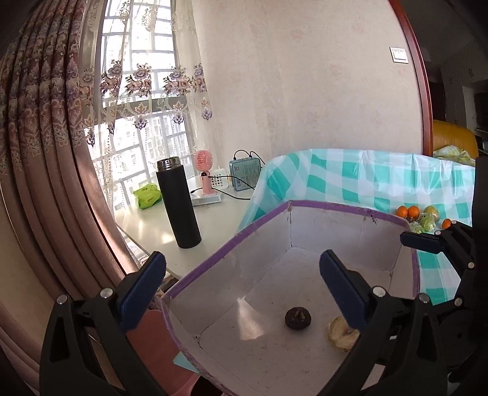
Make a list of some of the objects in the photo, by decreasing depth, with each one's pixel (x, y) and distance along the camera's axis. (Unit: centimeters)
- white power strip: [220, 181], 82.9 cm
- green tissue packet: [149, 195], 77.6 cm
- pink handheld fan: [203, 159], 73.9 cm
- orange fruit: [402, 211], 38.7 cm
- black thermos bottle: [171, 176], 38.3 cm
- white box with purple trim: [253, 318], 26.1 cm
- dark brown mushroom: [297, 318], 22.6 cm
- beige dried mushroom: [343, 337], 17.9 cm

